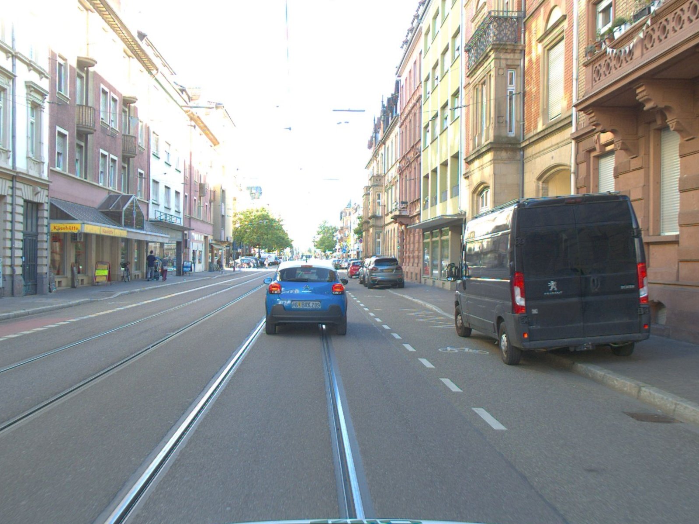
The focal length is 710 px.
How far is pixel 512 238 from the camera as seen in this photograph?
1081cm

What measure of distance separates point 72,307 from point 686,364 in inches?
747

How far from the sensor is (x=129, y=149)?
135ft

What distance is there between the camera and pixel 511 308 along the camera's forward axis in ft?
35.8

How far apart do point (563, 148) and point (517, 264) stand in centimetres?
1045

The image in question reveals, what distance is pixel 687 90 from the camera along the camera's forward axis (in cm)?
1272

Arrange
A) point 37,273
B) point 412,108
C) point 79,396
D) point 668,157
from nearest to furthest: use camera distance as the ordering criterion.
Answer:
point 79,396, point 668,157, point 37,273, point 412,108

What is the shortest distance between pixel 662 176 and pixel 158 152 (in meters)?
41.3

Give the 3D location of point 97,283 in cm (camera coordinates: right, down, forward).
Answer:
(-1291, 106, 3572)

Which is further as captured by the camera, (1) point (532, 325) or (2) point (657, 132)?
(2) point (657, 132)

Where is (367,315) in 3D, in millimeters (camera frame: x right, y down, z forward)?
(509, 1436, 19994)

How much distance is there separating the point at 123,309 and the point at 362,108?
18.4m

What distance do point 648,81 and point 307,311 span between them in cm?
740

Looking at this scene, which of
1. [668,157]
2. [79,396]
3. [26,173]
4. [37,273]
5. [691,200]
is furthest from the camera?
[37,273]

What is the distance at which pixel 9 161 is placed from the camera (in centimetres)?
2514

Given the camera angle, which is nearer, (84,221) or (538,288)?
(538,288)

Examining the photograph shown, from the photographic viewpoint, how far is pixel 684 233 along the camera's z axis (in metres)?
13.2

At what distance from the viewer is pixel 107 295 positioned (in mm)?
28733

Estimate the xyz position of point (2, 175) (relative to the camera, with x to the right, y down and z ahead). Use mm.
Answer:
(-12239, -2912, 24537)

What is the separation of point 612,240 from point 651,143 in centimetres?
506

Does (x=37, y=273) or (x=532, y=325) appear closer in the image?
(x=532, y=325)

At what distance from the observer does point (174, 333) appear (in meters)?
14.4

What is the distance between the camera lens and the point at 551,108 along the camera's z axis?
21.7 meters
